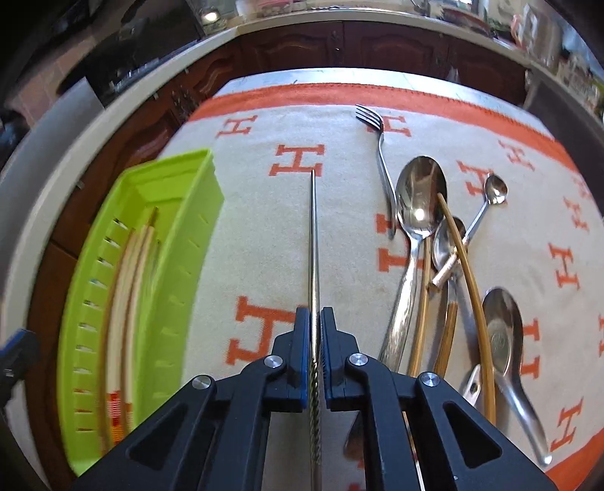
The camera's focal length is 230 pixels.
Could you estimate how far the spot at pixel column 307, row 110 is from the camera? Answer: 235 millimetres, roughly.
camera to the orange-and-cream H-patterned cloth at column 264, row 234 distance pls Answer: Close to 164 millimetres.
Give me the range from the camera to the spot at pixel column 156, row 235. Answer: It's roughly 176 millimetres from the lens.
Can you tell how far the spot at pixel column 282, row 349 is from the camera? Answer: 89 millimetres, roughly.
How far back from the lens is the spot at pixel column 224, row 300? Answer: Looks like 146 millimetres.
